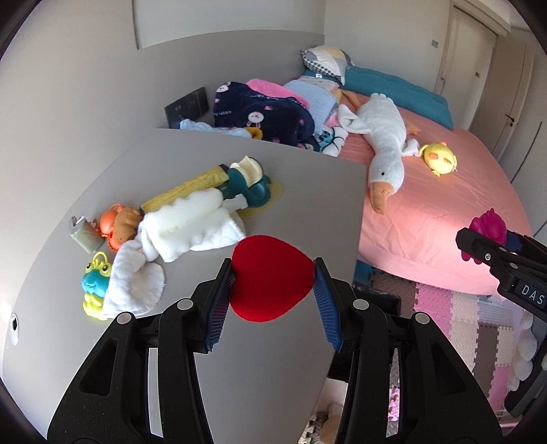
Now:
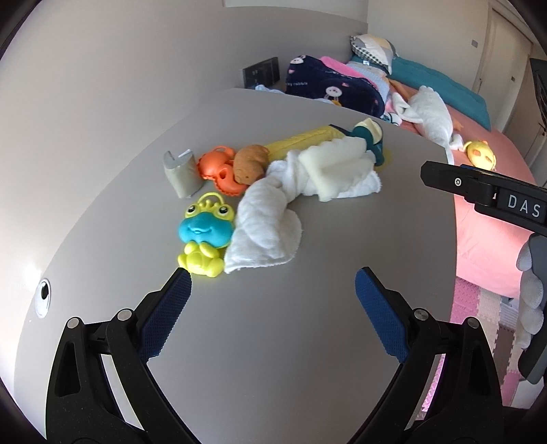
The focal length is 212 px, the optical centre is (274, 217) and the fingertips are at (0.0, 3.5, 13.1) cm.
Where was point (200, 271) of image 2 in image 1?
[95, 315]
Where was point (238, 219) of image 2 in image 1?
[110, 277]
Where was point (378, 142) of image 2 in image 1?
[258, 181]
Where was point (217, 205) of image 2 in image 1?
[102, 263]
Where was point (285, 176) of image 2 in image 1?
[142, 239]
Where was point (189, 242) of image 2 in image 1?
[86, 293]
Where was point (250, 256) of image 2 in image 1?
[110, 310]
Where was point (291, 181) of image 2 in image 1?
[147, 243]
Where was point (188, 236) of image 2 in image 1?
[85, 288]
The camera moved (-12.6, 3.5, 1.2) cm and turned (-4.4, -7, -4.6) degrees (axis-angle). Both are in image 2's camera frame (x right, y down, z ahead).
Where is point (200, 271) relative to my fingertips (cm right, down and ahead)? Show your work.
Match in image 1: (95, 315)
Lens distortion: too large to triangulate
Depth by eye ≈ 17.5 cm
Right of the camera ≈ -6.6 cm
Down from the camera ≈ 4.8 cm
From the fingertips = (right, down, depth) - fingertips = (-6.6, 4.8, 17.5) - (0.0, 3.5, 13.1) = (-6.6, 1.3, 4.4) cm
Between the fingers? no
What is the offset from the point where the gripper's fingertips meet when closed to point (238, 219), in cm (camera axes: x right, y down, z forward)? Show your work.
Match in image 1: (110, 277)
Lens distortion: too large to triangulate
Depth by eye ≈ 18.2 cm
Right of the camera = (x - centre x) × depth / focal length = (238 - 274) × 18.2 / 212 = -3.1 cm
Down from the camera = (y - centre y) × depth / focal length = (219 - 217) × 18.2 / 212 = 0.2 cm
From the fingertips = (right, down, depth) - fingertips = (-3.1, 0.2, 18.2) - (0.0, 3.5, 13.1) = (-3.1, -3.3, 5.1) cm
Between the fingers? no
